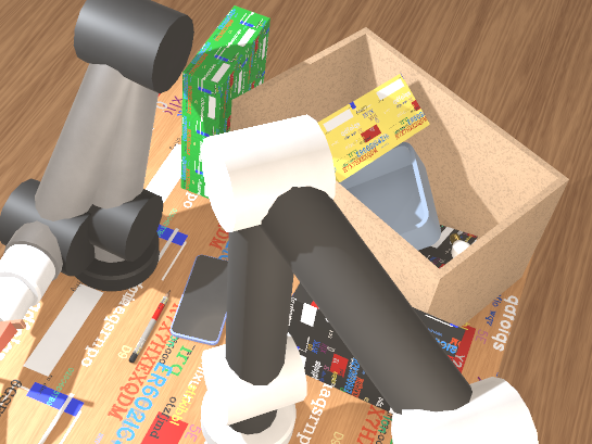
Question: Say the depth of point (209, 218). Use cm.
Answer: 144 centimeters.

Question: The box @ (372, 126) — depth? Use cm.
Answer: 131 centimeters.

Question: distance from camera to the pen @ (149, 328)? Use cm.
Answer: 130 centimeters.

